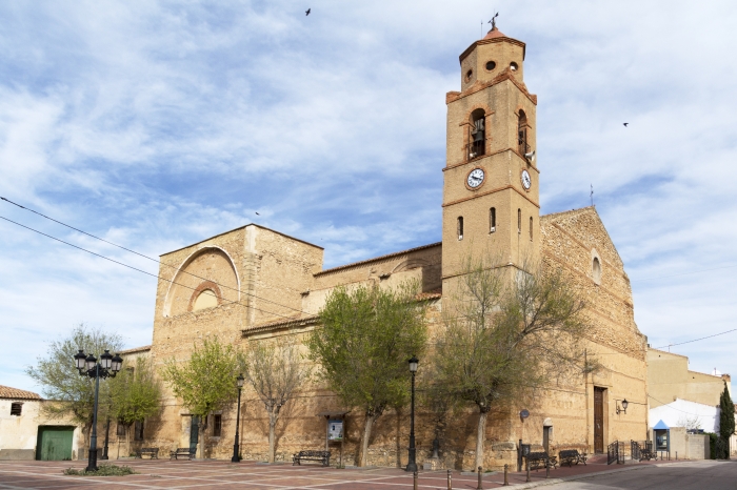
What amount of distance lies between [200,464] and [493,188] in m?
17.4

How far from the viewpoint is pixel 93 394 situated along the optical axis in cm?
3391

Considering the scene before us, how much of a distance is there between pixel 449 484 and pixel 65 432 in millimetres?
28243

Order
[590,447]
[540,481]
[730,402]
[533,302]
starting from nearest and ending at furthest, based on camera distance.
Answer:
[540,481] < [533,302] < [590,447] < [730,402]

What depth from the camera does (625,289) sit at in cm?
3497

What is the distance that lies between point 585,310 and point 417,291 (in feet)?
29.0

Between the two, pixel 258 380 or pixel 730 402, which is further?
pixel 730 402

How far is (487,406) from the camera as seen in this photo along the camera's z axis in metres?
21.1

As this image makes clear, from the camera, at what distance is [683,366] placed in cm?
5022

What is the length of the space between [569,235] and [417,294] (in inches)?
323

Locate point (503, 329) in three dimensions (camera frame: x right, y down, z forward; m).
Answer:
(4.63, 2.90, 21.44)

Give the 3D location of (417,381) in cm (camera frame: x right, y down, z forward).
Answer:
(185, 515, 2364)

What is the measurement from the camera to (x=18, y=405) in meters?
33.2

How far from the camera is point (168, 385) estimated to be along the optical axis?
36719 millimetres

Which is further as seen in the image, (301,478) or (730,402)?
(730,402)

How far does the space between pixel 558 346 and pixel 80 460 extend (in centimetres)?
2582

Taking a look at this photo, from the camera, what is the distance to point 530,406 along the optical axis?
2344 cm

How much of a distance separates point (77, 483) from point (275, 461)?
513 inches

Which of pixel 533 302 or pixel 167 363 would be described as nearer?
pixel 533 302

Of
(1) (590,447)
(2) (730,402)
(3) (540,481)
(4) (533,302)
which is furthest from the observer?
(2) (730,402)

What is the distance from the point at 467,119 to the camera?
26.6m

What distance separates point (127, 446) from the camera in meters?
37.8

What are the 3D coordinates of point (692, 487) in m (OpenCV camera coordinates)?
(8.82, 6.61, 17.05)
